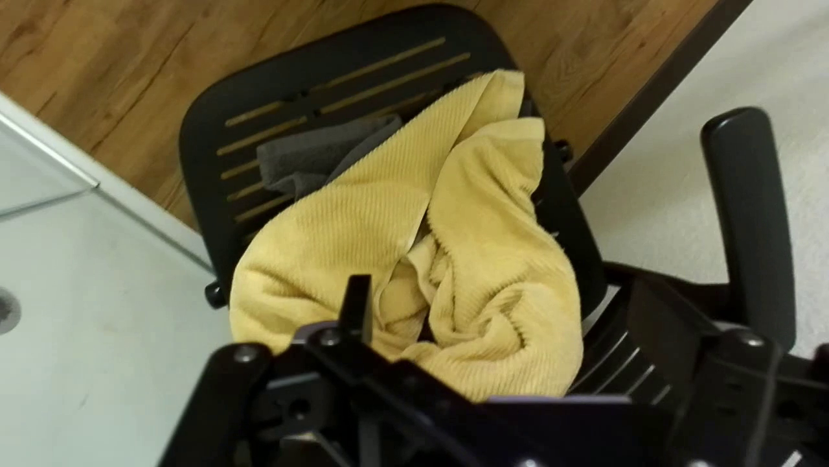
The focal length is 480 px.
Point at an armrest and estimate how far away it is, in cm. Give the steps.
Position in the image: (748, 215)
Endpoints: (722, 236), (788, 226)
Apparent span = √((788 - 722)² + (236 - 226)²) = 67 px
Physical span ≈ 5.5 cm
Depth = focal length × physical span / apparent span = 480 × 5.5 / 67 = 39.4 cm
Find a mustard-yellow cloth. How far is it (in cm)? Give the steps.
Position in the image: (492, 215)
Endpoints: (230, 294), (545, 229)
Apparent span = √((545 - 230)² + (294 - 229)²) = 322 px
Physical span ≈ 37.5 cm
Depth = focal length × physical span / apparent span = 480 × 37.5 / 322 = 55.9 cm
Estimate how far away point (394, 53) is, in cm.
54.2
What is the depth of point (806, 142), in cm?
68.6
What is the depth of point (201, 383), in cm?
9.9
